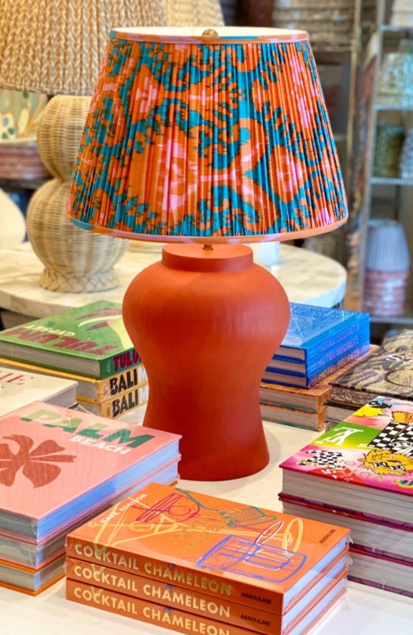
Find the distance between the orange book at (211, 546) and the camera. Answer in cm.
163.6
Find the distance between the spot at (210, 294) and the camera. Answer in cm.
188.9
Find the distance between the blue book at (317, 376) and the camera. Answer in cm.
218.5
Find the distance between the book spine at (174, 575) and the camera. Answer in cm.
159.6
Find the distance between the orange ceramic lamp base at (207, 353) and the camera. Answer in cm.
190.5
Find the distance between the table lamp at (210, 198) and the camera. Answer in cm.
177.1
